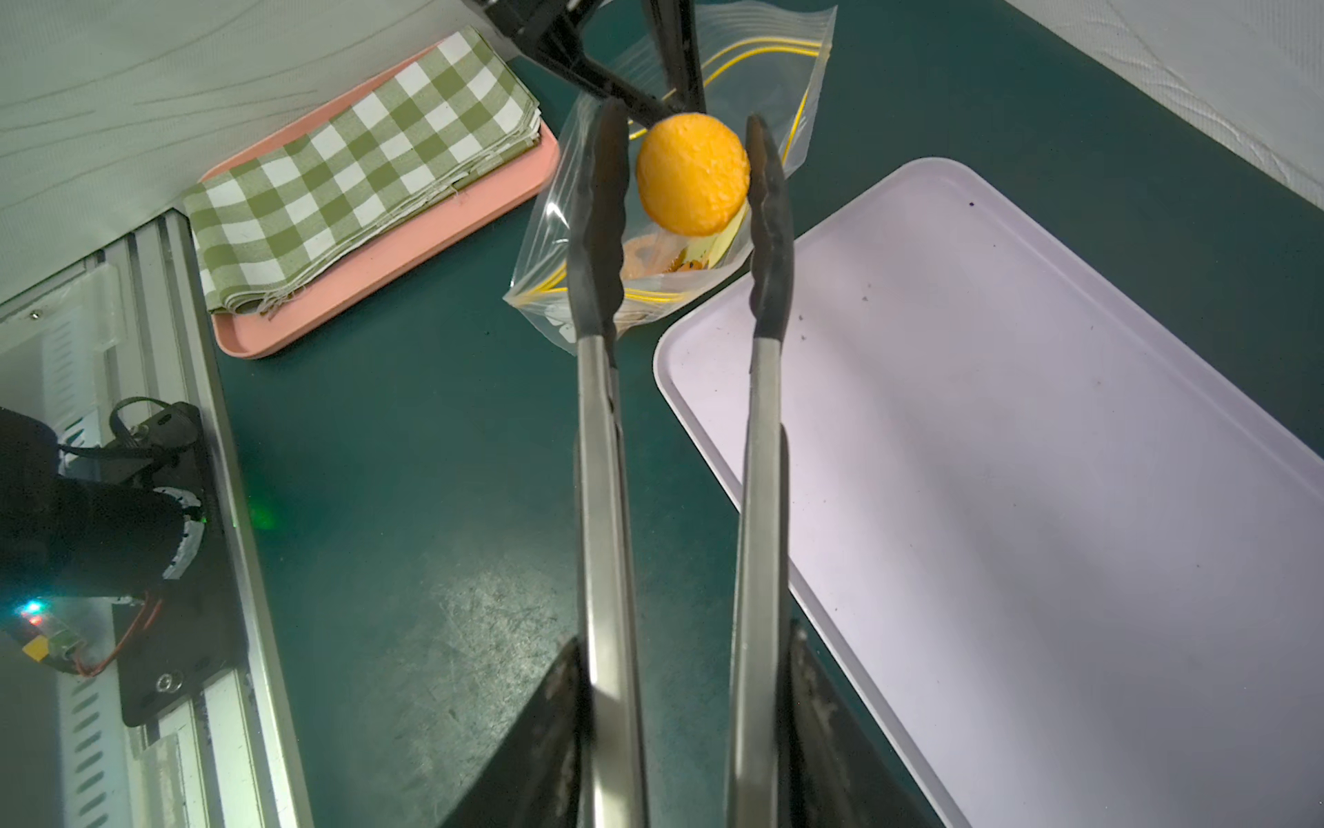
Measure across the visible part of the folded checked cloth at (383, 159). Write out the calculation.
Physical size ≈ 31.1 cm
Edges: (200, 267), (518, 80)
Size in pixels = √((518 − 200)² + (267 − 80)²) = 369 px
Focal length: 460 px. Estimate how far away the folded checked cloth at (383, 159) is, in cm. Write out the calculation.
Depth = focal length × physical size / size in pixels = 460 × 31.1 / 369 = 38.8 cm
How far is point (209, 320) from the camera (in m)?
0.403
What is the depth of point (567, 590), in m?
0.287
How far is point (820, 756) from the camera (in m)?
0.062
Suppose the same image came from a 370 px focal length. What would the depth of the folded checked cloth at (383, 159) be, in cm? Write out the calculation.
Depth = focal length × physical size / size in pixels = 370 × 31.1 / 369 = 31.2 cm
